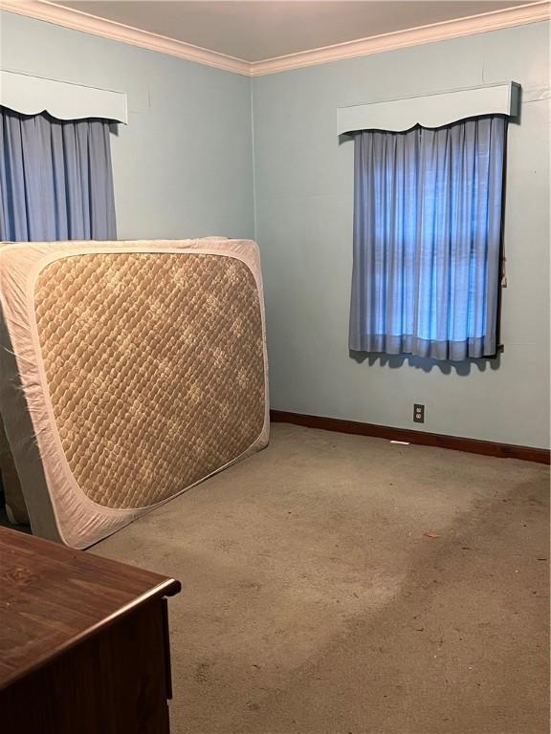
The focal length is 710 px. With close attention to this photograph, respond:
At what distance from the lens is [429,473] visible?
12.8 ft

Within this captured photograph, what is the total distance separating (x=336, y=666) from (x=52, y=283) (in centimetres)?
182

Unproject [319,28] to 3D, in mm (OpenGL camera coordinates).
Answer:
(241, 1877, -3904)

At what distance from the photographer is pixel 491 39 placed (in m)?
3.84

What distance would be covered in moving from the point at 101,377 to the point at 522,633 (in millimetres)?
1954

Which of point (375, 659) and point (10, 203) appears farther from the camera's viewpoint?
point (10, 203)

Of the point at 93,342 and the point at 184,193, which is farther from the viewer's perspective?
the point at 184,193

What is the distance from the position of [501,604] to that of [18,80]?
3112 millimetres

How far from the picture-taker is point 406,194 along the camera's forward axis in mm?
4188

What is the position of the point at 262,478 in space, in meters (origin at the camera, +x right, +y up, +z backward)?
(-0.07, -0.61, -3.87)

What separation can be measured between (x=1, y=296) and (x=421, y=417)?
2683mm

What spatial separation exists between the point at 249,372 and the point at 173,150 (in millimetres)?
1424

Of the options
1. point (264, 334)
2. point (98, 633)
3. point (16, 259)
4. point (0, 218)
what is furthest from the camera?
point (264, 334)

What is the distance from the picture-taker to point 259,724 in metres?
1.96

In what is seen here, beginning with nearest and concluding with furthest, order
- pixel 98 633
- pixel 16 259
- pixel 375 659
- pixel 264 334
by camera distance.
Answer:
1. pixel 98 633
2. pixel 375 659
3. pixel 16 259
4. pixel 264 334

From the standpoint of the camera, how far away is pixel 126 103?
3.92 meters

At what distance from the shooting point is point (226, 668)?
2213 millimetres

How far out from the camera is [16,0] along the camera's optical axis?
3.31 meters

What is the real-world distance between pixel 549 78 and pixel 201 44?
1.97 m

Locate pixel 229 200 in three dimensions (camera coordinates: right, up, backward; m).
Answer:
(-0.31, 1.11, -4.68)

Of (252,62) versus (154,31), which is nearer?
(154,31)

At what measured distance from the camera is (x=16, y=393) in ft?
9.12

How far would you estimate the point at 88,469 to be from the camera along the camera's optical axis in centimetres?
303
